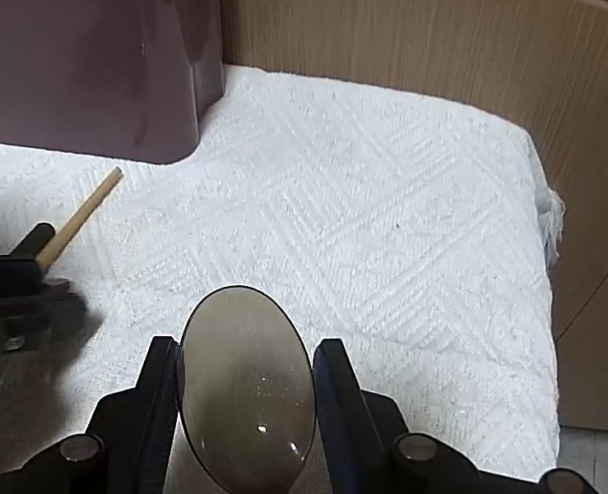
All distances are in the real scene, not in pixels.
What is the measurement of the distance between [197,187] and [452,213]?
0.402ft

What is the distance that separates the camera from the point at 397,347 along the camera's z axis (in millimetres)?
187

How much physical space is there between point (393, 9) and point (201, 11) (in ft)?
0.350

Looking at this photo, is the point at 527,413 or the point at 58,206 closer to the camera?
the point at 527,413

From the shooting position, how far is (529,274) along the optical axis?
0.213 m

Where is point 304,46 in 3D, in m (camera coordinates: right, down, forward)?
(0.002, -0.119, 0.287)

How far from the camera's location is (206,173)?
245 millimetres

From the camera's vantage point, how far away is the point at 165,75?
211 mm

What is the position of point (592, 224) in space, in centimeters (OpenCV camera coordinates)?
(21.3, -1.3, 33.0)

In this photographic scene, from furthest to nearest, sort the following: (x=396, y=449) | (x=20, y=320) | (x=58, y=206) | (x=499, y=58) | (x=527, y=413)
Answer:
(x=499, y=58), (x=58, y=206), (x=527, y=413), (x=20, y=320), (x=396, y=449)

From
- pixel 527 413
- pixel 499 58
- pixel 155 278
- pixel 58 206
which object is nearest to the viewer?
pixel 527 413

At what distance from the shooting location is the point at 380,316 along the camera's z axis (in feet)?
0.644

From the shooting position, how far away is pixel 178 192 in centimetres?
23.6

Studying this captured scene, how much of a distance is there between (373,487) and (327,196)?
0.570ft

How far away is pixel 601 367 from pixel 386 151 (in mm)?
386

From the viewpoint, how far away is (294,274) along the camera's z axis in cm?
20.8

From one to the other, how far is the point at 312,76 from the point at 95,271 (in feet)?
0.580

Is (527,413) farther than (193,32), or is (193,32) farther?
(193,32)

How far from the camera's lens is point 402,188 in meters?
0.242

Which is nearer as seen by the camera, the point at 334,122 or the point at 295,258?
the point at 295,258

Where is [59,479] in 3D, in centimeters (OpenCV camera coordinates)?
(-3.7, 3.7, 6.6)

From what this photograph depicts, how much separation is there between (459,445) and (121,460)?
0.127 m

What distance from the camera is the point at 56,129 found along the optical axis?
0.241 meters
